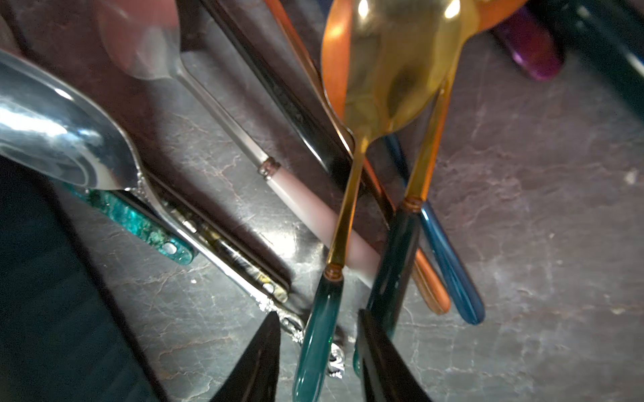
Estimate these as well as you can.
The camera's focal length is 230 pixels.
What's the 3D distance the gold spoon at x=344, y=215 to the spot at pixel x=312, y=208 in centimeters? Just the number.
1.4
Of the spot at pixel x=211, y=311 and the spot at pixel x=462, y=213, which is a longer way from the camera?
spot at pixel x=211, y=311
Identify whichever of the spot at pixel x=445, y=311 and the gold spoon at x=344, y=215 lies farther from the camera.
spot at pixel x=445, y=311
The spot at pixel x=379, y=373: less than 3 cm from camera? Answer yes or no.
No.
